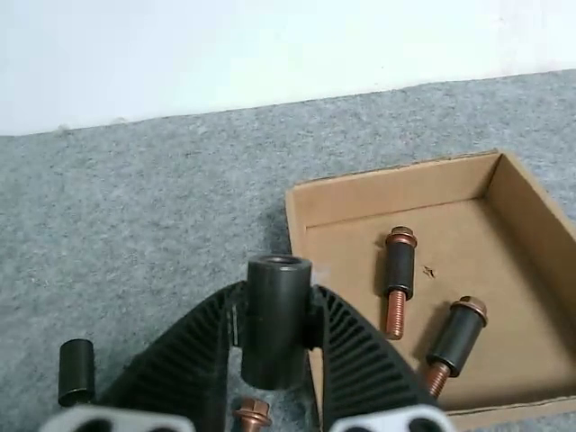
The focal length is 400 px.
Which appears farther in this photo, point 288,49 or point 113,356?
point 288,49

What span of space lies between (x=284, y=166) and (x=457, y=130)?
15.8cm

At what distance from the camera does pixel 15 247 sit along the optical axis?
1.061 ft

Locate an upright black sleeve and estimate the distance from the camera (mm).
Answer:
[276, 315], 107 mm

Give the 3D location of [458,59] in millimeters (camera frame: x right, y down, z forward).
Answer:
(160, -157, 408)

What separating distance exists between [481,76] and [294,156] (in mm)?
219

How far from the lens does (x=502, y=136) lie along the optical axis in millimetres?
351

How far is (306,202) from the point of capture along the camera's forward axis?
0.278m

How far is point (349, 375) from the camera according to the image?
85mm

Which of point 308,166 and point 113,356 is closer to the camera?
point 113,356

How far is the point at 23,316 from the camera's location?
275 mm

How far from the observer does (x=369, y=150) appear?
357 millimetres

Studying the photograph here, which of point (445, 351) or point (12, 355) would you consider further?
point (12, 355)

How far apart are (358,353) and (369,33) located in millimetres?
363

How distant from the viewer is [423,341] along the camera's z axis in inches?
9.03

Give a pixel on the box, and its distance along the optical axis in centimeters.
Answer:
(396, 193), 28.7 centimeters

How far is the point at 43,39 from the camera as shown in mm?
379

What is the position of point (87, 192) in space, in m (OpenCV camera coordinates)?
(-0.188, -0.022, 0.363)

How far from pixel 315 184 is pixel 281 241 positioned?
0.052 meters
